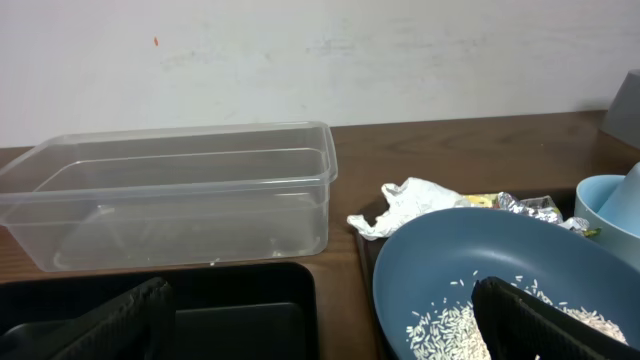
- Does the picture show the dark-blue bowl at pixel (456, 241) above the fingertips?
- yes
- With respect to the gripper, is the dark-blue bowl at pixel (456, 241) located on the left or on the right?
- right
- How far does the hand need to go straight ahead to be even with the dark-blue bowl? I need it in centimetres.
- 18.3 cm
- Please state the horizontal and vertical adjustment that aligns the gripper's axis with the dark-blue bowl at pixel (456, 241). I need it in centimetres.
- 12.8 cm right, 11.7 cm down
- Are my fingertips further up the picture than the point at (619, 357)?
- yes
